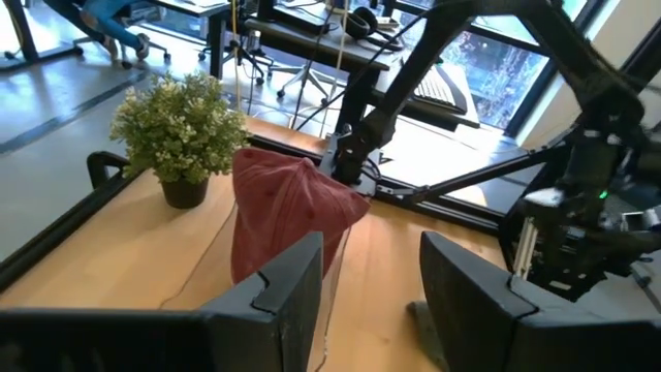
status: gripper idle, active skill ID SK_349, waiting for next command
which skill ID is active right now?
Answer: SK_349
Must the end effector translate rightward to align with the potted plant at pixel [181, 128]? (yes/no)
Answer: no
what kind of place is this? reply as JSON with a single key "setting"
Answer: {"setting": "office or lab workspace"}
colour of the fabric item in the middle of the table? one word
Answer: red
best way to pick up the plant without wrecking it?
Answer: grip the pot, not the leaves
